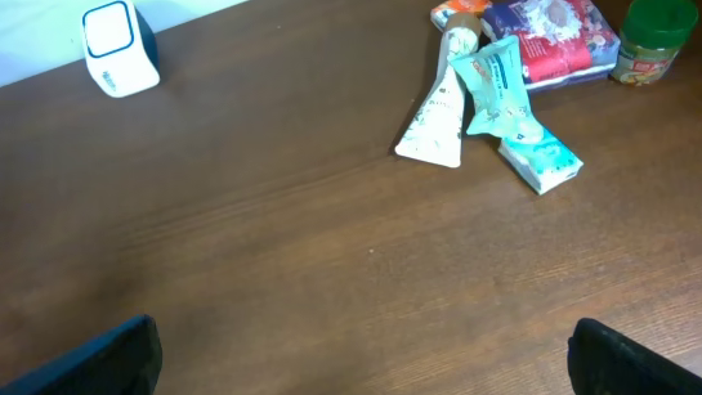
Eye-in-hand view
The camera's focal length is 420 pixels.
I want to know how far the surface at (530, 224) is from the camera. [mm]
442 mm.
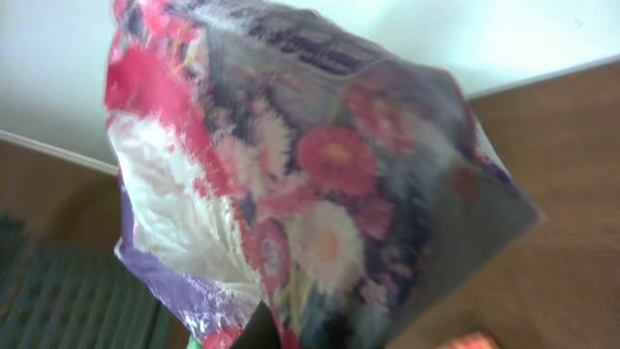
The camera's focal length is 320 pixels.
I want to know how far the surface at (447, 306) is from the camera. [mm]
267 mm.
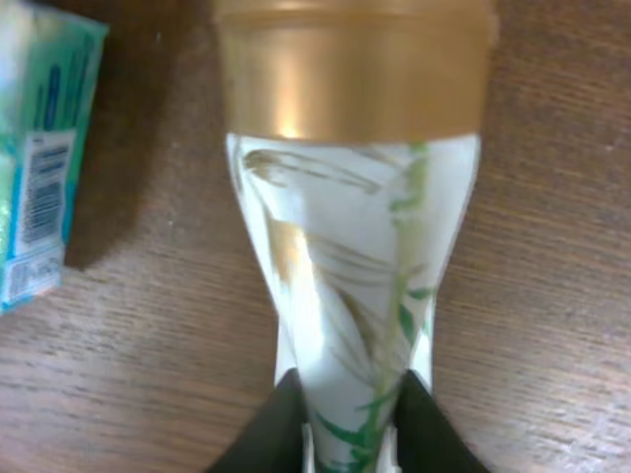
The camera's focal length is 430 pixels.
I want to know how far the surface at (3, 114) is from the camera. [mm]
99 mm.
